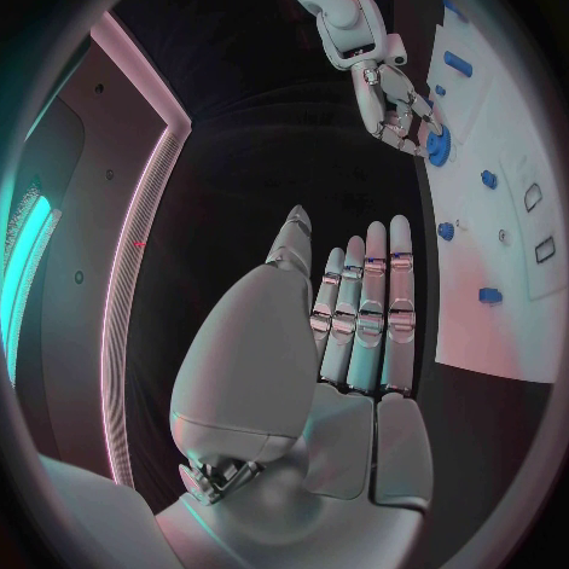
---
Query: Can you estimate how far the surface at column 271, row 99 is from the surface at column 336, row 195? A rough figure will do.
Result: Around 877 millimetres.
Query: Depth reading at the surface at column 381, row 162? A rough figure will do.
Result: It's 576 millimetres away.
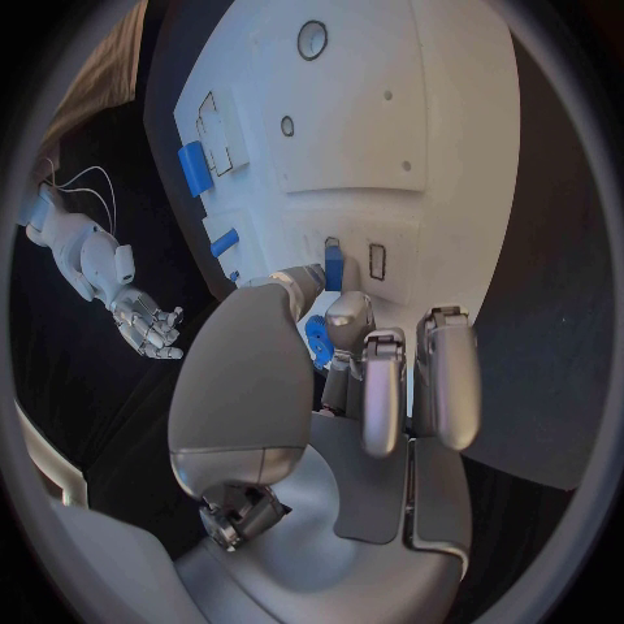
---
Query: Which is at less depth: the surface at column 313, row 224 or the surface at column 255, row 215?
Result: The surface at column 313, row 224 is closer.
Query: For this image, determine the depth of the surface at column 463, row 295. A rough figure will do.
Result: Around 98 millimetres.
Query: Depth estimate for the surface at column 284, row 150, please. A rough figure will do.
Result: Approximately 115 millimetres.
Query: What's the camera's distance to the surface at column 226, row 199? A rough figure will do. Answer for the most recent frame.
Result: Roughly 209 millimetres from the viewpoint.
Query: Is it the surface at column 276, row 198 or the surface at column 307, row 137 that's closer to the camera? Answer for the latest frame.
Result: The surface at column 307, row 137 is closest.
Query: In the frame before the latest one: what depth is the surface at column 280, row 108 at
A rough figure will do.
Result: About 845 millimetres.
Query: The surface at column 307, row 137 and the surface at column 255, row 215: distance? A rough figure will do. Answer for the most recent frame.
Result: Close to 113 millimetres.
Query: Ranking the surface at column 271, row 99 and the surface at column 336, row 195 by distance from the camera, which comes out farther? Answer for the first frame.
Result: The more distant is the surface at column 271, row 99.
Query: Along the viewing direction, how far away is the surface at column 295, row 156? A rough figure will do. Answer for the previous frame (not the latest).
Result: Close to 721 millimetres.
